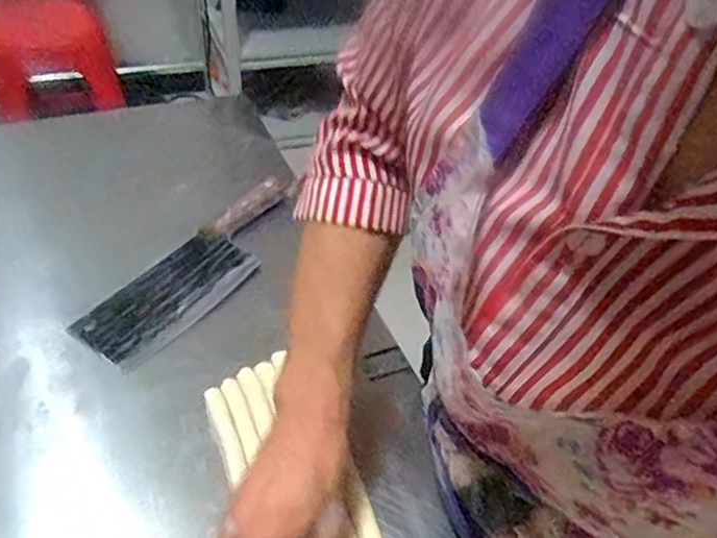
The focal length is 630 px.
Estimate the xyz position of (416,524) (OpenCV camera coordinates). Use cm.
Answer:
(4.4, 19.5, 47.6)

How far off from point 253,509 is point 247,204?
0.41 metres

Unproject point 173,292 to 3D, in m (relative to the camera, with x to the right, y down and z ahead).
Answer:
(-0.182, 0.023, 0.631)

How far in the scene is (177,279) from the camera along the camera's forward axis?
0.64m

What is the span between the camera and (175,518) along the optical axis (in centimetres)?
48.9

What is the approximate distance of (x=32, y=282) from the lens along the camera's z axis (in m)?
0.67

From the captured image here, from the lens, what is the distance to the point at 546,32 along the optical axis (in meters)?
0.21

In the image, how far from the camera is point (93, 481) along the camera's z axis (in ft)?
1.65

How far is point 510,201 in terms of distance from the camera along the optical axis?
0.785ft

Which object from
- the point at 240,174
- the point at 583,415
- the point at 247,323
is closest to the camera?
the point at 583,415

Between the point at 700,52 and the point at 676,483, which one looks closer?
the point at 700,52

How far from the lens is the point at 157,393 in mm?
556

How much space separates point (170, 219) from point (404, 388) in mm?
393

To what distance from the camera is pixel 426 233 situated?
0.957 feet

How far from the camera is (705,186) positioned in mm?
177

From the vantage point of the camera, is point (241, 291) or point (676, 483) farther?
point (241, 291)

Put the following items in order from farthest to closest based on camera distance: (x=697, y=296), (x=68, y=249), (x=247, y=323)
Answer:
(x=68, y=249) → (x=247, y=323) → (x=697, y=296)

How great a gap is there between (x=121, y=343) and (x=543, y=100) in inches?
18.79

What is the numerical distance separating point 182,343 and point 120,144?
0.824 feet

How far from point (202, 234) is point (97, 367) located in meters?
0.18

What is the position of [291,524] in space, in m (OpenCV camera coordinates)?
(-0.040, 0.152, 0.375)

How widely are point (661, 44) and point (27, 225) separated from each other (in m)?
0.62

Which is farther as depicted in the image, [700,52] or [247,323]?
[247,323]
